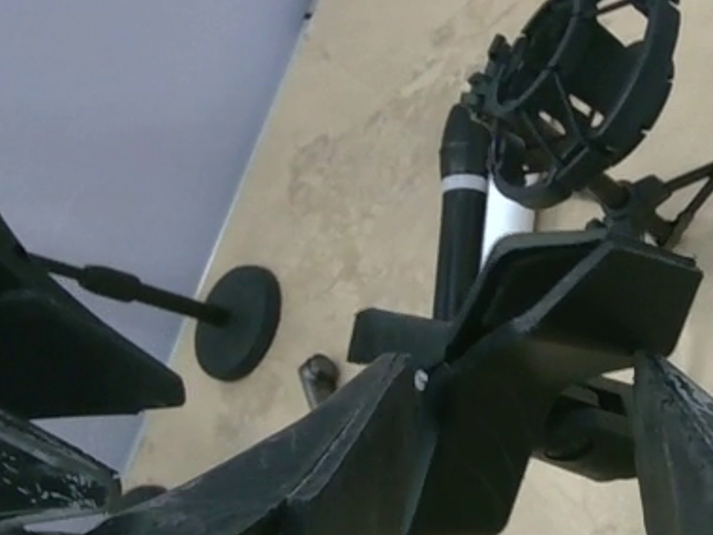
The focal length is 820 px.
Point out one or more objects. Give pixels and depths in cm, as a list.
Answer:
- empty clip [560, 336]: 13.6 cm

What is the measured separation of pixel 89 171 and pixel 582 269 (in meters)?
0.787

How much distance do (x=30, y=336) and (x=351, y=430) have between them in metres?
0.250

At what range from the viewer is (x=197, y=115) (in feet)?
2.977

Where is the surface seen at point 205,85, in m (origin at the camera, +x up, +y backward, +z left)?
(0.192, -0.907, 0.153)

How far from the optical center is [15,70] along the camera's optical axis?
0.807 m

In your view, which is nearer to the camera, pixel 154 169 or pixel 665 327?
pixel 665 327

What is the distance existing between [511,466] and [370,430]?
2.25 inches

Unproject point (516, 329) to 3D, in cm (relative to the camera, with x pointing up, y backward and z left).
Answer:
(-1.1, -13.7, -2.8)

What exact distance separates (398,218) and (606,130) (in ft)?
1.442

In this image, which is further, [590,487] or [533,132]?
[590,487]

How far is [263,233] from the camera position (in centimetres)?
81.5

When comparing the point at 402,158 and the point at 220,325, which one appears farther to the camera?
the point at 220,325

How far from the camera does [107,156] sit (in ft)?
2.839

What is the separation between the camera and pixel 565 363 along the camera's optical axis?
144 mm

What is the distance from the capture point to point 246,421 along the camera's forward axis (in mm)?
739

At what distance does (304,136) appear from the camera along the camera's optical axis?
0.820 metres

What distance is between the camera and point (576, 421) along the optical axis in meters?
0.182
